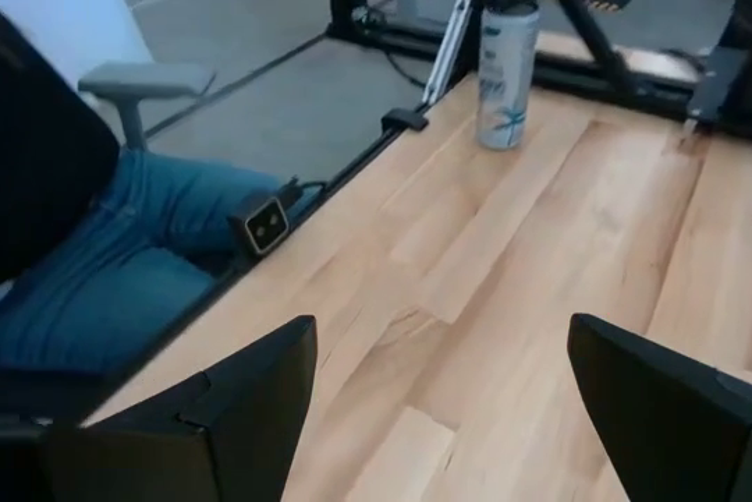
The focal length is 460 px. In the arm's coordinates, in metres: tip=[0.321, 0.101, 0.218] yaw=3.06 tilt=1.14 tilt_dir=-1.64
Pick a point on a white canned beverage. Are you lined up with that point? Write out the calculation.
White canned beverage: pixel (504, 73)
Where the gripper would land if lowered vertically: below the picture
Error right in the picture ~ 0.089 m
Error up in the picture ~ 0.403 m
Picture right, in the arm's axes = (cos(yaw), sin(yaw)) = (cos(3.06), sin(3.06)) = (-0.997, 0.082)
Picture up, in the arm's axes = (-sin(yaw), cos(yaw)) = (-0.082, -0.997)
Move = error right * picture right + error up * picture up = 0.089 * (-0.997, 0.082) + 0.403 * (-0.082, -0.997) = (-0.122, -0.394) m
Goal = tip + move = (0.321, 0.101) + (-0.122, -0.394) = (0.199, -0.293) m
Length of the move = sqrt((-0.122)**2 + (-0.394)**2) = 0.412 m
Lined up (within 0.02 m)? 0.412 >= 0.02, so no
